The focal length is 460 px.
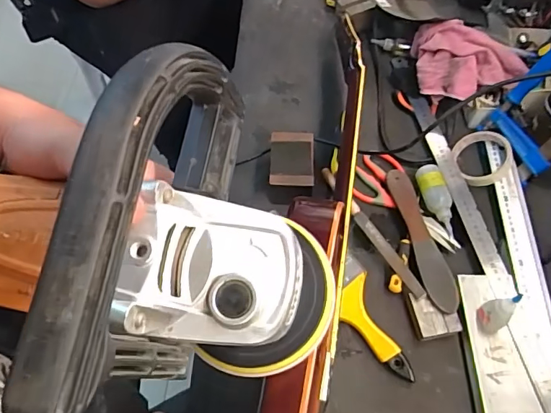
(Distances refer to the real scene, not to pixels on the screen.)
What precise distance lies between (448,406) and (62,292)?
52.3cm

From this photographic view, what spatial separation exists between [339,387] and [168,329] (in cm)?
38.0

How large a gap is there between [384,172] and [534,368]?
13.18 inches

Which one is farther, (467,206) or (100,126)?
(467,206)

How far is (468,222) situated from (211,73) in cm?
50.8

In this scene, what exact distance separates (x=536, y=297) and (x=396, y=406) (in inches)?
9.34

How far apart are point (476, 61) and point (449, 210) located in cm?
25.5

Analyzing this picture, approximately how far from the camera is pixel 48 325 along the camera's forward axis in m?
0.169

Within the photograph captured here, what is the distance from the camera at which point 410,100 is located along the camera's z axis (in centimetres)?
79.1

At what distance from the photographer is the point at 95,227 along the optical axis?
180 millimetres

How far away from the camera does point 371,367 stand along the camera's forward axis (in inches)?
22.86

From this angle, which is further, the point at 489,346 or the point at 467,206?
the point at 467,206

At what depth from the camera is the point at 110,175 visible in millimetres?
186

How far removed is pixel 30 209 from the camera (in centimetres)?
25.1

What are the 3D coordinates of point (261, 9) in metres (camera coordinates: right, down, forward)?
(-0.029, -0.406, 0.943)

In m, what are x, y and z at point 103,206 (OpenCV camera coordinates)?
(-0.069, 0.000, 0.183)

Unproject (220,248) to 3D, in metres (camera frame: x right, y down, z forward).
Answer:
(-0.031, 0.024, 0.261)

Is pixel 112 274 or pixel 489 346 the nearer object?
pixel 112 274

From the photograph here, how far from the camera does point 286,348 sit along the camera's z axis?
332mm

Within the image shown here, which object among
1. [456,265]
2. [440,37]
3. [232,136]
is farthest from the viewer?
[440,37]

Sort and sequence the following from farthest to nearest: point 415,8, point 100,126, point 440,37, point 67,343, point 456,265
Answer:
1. point 415,8
2. point 440,37
3. point 456,265
4. point 100,126
5. point 67,343

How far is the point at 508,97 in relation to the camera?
2.256ft

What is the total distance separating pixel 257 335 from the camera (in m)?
0.251
